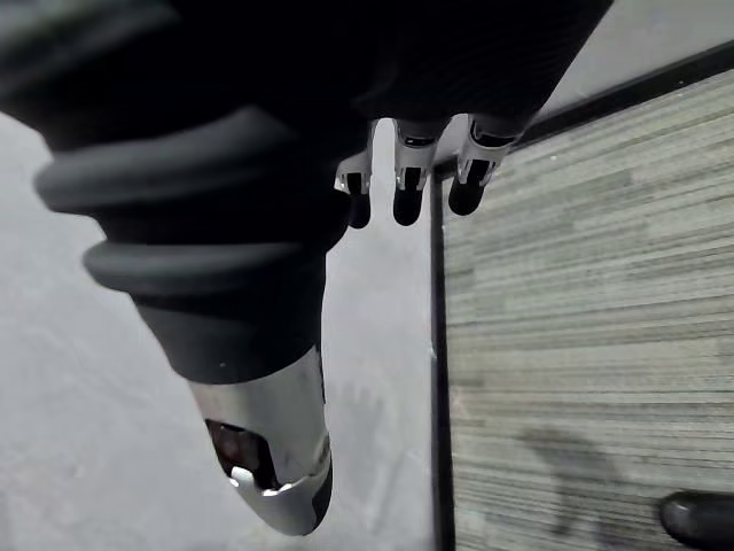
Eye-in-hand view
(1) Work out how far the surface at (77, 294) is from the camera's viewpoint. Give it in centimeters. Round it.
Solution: approx. 28 centimeters
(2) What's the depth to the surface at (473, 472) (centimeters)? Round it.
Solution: approx. 67 centimeters
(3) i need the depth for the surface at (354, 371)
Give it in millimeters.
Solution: approx. 536 millimeters
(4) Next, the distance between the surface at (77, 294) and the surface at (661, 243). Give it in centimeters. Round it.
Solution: approx. 83 centimeters
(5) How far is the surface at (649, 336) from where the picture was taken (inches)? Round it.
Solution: approx. 22 inches
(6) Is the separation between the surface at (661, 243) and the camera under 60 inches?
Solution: yes
